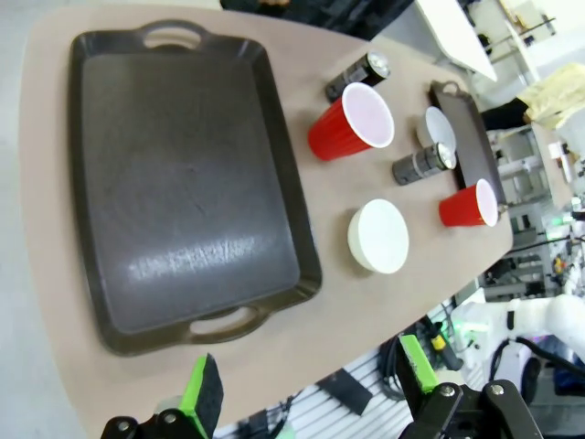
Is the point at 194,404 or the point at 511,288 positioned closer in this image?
the point at 194,404

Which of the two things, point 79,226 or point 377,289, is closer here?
point 79,226

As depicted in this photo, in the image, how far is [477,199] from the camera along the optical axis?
58.9 cm

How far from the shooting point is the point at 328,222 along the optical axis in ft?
1.687

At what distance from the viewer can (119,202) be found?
337mm

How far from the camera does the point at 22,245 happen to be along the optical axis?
26.8 centimetres

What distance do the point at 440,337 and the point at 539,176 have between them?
11.373 ft

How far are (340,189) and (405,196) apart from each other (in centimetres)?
17.0

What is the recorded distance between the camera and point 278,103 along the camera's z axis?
0.454 meters

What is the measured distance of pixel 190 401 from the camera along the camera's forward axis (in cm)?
9.6

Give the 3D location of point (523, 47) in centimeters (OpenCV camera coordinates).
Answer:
(308.4, -232.6, 304.3)

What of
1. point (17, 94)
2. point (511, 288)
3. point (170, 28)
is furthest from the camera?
point (511, 288)

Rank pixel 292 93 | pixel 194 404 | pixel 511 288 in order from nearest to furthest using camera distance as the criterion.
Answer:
pixel 194 404 < pixel 292 93 < pixel 511 288

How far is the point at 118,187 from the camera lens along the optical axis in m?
0.339

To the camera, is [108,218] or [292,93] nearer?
[108,218]

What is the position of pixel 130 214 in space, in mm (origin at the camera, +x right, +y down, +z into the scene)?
(-173, -14, 342)

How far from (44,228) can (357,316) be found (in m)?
0.451

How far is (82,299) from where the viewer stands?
11.73 inches

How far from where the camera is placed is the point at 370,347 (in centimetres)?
50.1

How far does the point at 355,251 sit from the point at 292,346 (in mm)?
171

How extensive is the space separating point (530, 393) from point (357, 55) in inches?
97.40

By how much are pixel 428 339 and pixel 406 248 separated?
38.0cm

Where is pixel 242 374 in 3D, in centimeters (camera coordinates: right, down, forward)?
(-5.4, 18.6, 38.8)
